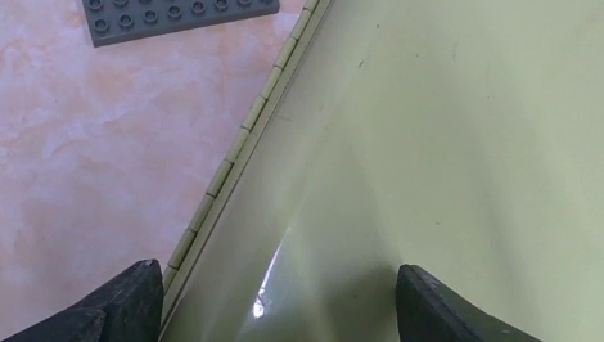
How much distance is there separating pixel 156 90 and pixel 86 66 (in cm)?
4.7

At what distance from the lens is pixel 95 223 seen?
1.079 feet

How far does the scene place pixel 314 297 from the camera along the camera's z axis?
5.72 inches

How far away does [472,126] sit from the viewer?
17.6cm

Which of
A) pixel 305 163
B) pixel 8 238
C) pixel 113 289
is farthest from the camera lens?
pixel 8 238

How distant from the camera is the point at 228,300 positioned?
13.7 cm

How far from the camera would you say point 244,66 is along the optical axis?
1.247 feet

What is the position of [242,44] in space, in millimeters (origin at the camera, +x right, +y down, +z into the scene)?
(-41, -86, 384)

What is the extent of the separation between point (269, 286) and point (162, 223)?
0.210 metres

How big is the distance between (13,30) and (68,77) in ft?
0.160

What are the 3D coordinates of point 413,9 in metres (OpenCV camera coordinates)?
(0.034, -0.050, 0.177)

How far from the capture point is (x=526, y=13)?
0.193m

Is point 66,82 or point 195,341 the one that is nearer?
point 195,341

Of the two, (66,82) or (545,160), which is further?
(66,82)

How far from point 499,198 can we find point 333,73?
2.53 inches

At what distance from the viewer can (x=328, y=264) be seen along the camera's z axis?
0.149m

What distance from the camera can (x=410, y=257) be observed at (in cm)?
15.8

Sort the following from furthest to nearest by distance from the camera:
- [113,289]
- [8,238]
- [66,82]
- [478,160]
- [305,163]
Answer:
[66,82]
[8,238]
[478,160]
[305,163]
[113,289]

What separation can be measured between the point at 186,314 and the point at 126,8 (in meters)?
0.285

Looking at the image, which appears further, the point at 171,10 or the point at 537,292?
the point at 171,10

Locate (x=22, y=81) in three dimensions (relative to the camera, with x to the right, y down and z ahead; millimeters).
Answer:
(-177, -56, 346)

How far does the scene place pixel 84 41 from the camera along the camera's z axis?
363 millimetres

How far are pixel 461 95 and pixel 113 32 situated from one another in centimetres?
26.1
